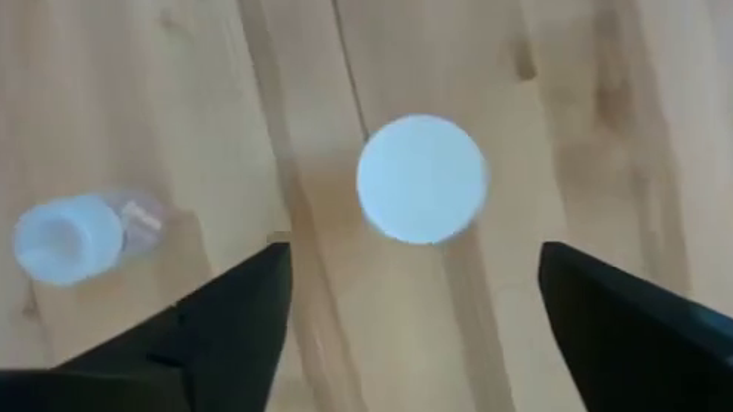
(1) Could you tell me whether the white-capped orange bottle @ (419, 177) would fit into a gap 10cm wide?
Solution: yep
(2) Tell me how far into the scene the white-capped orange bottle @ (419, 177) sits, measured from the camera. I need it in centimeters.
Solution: 16.8
